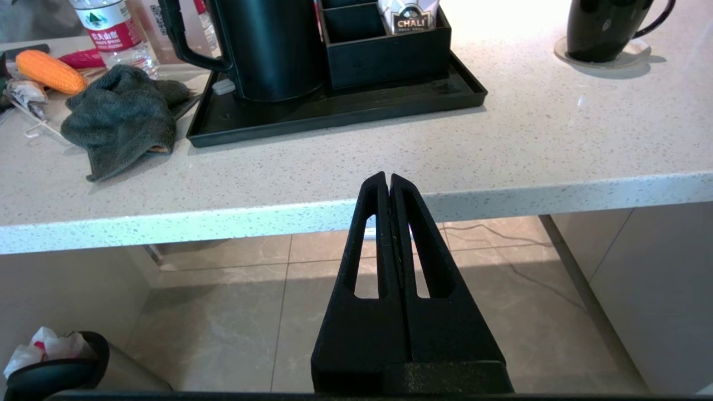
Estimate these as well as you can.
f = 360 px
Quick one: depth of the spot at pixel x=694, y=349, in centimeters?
Depth: 74 cm.
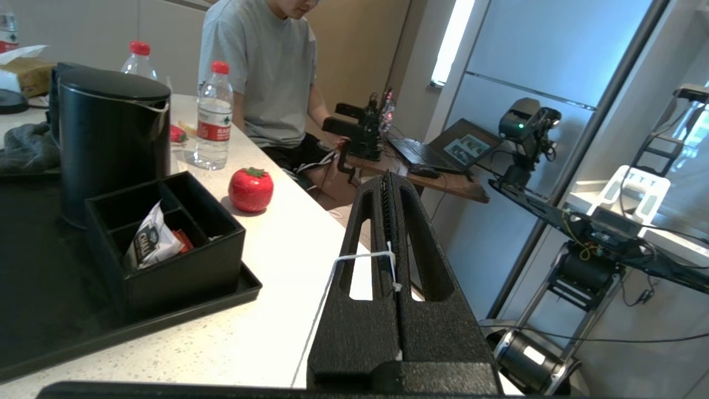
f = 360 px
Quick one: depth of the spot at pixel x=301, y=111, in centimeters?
Depth: 146 cm.
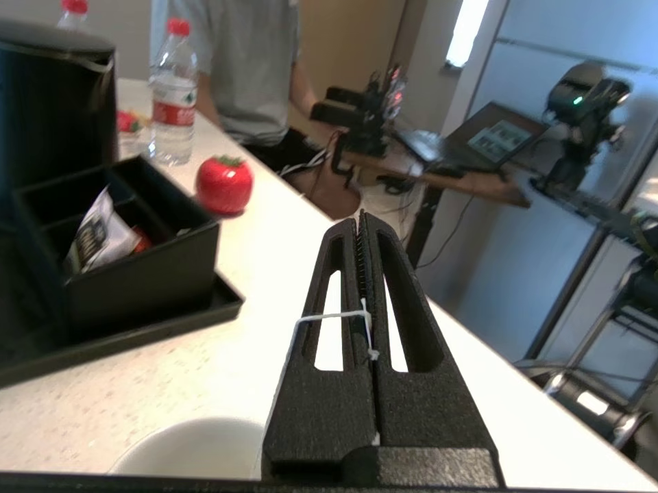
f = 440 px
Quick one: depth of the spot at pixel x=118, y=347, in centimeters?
Depth: 33 cm.
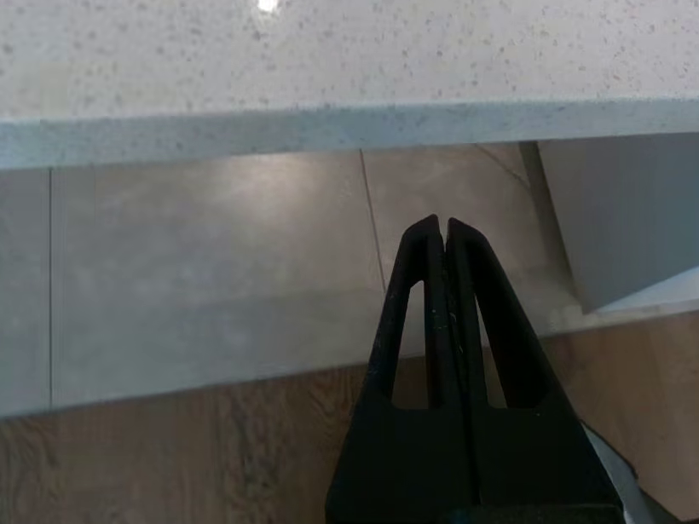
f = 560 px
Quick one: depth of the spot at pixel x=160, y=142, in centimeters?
Depth: 25 cm.
